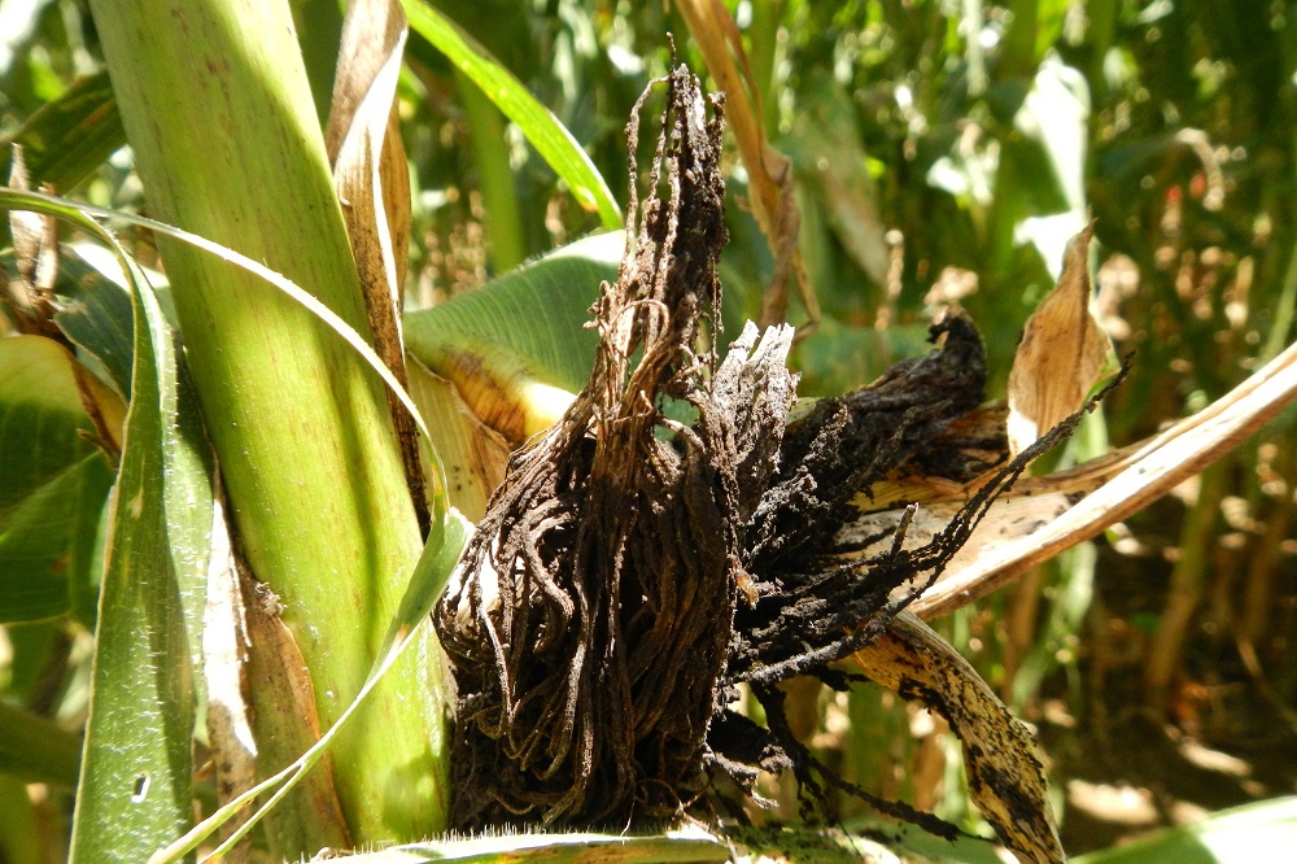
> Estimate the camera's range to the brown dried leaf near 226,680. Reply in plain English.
In this image, the depth of the brown dried leaf near 226,680 is roughly 18 centimetres.
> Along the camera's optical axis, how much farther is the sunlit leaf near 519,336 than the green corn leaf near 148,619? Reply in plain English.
The distance from the camera to the sunlit leaf near 519,336 minus the distance to the green corn leaf near 148,619 comes out to 6 centimetres.
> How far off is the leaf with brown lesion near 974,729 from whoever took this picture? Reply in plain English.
Looking through the camera, the leaf with brown lesion near 974,729 is about 20 centimetres away.
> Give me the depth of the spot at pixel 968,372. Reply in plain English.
The depth of the spot at pixel 968,372 is 21 centimetres.
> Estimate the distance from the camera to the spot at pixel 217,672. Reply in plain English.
The distance between the lens and the spot at pixel 217,672 is 18 centimetres.
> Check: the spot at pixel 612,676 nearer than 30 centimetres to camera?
yep
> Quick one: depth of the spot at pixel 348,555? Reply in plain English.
The distance between the lens and the spot at pixel 348,555 is 18 centimetres.
